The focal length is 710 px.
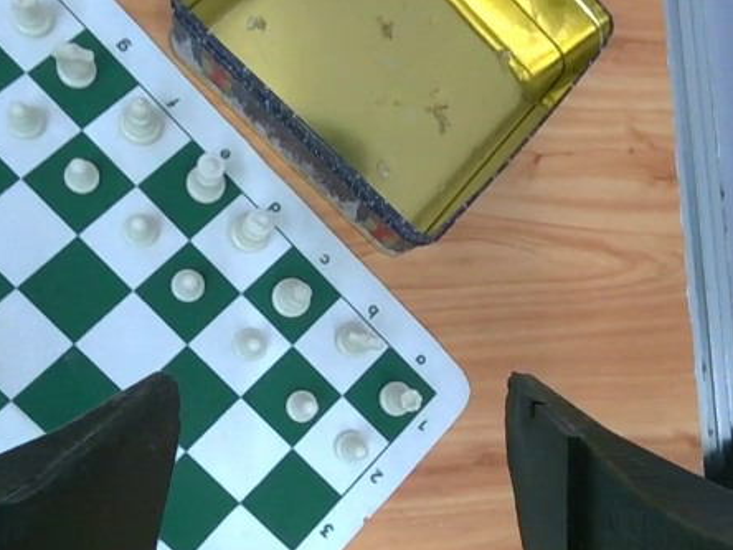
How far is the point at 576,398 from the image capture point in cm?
41.1

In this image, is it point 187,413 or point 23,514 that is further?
point 187,413

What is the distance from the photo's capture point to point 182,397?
348mm

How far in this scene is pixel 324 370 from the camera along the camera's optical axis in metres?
0.370

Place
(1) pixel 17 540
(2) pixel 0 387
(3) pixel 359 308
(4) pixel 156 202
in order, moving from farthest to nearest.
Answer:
(3) pixel 359 308, (4) pixel 156 202, (2) pixel 0 387, (1) pixel 17 540

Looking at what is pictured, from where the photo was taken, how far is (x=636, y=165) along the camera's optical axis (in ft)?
1.449

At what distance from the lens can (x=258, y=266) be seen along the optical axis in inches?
14.42

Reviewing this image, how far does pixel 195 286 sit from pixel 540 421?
26.3cm

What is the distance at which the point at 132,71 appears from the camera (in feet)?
1.181

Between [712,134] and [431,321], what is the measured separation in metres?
0.282

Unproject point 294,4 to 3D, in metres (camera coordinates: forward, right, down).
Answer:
(0.389, -0.039, -0.146)

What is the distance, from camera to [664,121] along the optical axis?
45.1cm

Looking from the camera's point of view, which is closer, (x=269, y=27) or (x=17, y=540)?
(x=17, y=540)

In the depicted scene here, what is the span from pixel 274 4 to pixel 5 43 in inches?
5.34

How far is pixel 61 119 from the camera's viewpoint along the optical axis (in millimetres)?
347

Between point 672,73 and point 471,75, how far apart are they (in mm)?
148

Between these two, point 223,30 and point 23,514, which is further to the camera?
point 223,30

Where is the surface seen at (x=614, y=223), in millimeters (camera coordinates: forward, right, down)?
(433, 151, -31)

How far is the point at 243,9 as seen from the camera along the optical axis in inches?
14.98

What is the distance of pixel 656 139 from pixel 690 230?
0.203ft

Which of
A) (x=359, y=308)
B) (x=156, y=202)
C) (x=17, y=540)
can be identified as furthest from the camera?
(x=359, y=308)

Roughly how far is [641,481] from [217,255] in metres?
0.298

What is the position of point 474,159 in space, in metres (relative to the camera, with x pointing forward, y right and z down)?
(0.406, 0.061, -0.065)
